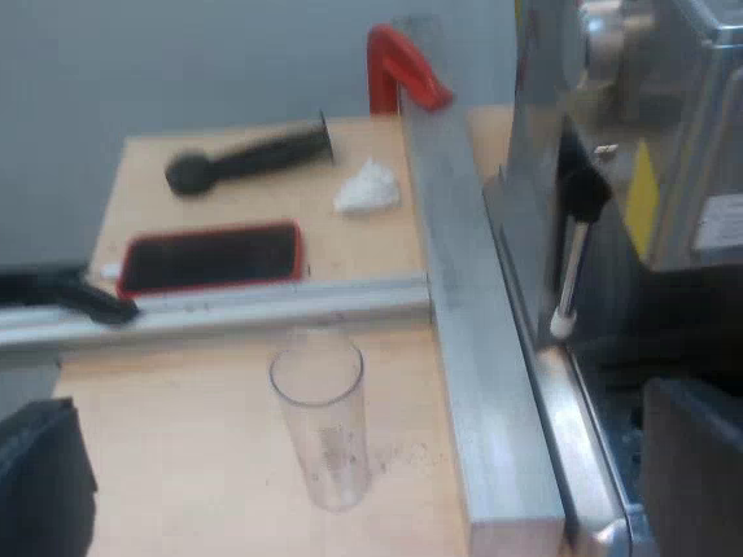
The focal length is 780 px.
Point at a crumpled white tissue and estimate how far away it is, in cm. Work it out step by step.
Position in the image: (367, 188)
Edge pixels: (339, 191), (396, 180)
Apparent size = sqrt((396 - 339)^2 + (191 - 180)^2) = 58 px
Real size ≈ 5.0 cm
Distance = focal length * real size / apparent size = 780 * 5.0 / 58 = 67.2 cm
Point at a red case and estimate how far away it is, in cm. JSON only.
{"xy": [212, 257], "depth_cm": 63.5}
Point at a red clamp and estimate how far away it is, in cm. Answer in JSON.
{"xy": [403, 68], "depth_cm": 70.8}
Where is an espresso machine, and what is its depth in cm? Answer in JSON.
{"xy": [652, 130], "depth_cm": 28.2}
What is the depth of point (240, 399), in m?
0.552
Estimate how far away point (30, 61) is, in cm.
119.9
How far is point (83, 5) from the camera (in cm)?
111.9
